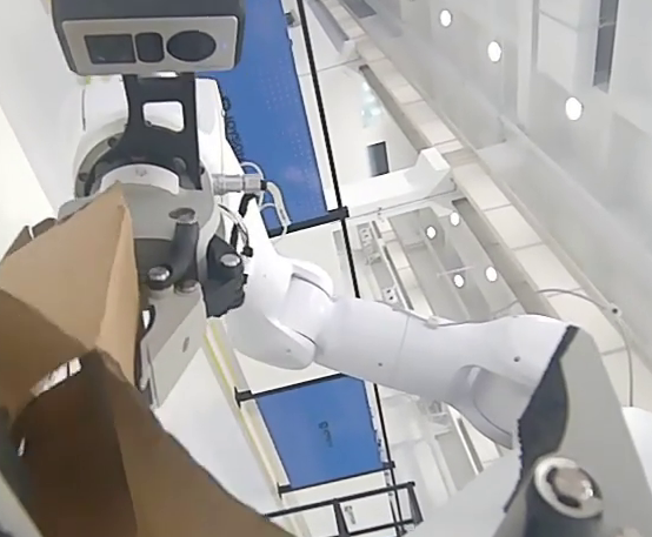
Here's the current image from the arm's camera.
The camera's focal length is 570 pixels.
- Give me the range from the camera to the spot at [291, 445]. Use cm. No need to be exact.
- 448cm
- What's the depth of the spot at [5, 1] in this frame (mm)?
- 2109mm
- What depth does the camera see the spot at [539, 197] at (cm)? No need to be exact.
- 610cm
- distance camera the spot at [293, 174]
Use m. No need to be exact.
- 3.38m
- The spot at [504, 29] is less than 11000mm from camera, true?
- yes
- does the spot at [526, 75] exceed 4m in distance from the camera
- yes
